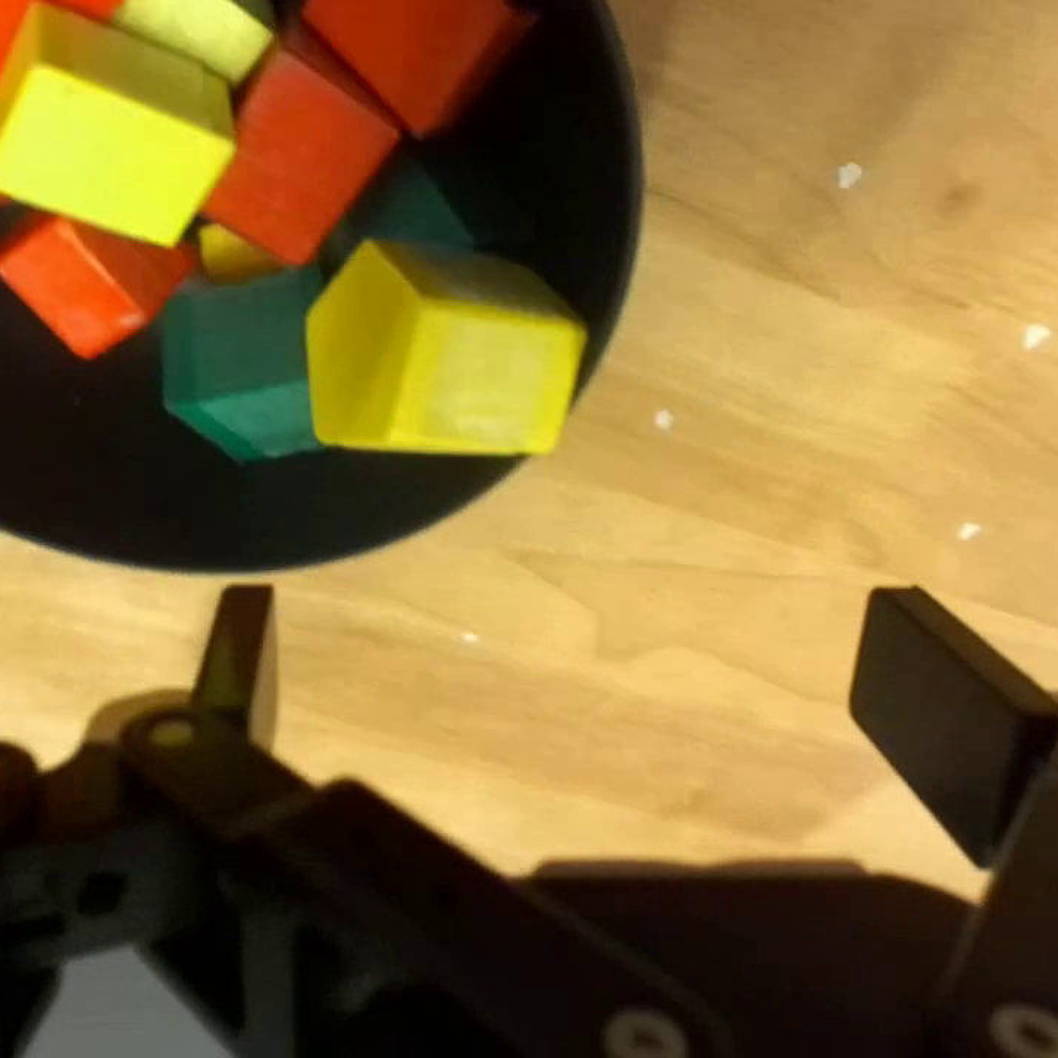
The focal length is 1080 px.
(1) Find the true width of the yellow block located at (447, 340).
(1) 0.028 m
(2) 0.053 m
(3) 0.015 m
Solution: 2
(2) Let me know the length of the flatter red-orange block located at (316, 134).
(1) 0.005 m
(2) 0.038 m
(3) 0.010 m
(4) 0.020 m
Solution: 2
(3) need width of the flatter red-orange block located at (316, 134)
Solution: 0.027 m.
